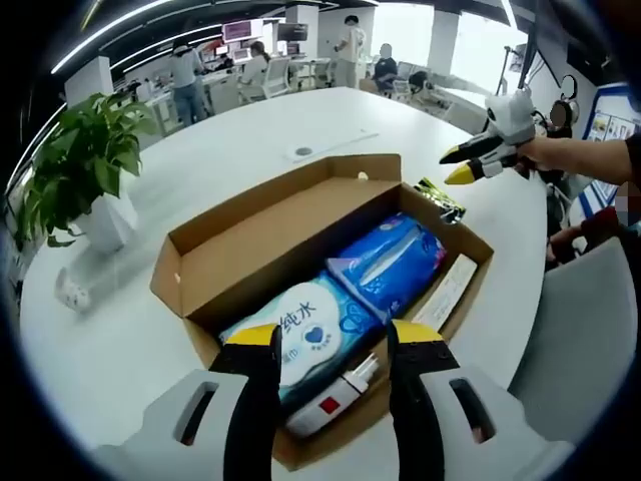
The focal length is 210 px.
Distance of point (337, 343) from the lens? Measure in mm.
about 159 mm
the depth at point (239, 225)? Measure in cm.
about 28.9 cm
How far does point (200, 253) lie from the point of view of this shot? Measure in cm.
about 24.5 cm
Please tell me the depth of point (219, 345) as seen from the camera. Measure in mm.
about 165 mm
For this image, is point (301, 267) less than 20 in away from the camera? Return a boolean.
true
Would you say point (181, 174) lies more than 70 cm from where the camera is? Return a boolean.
false
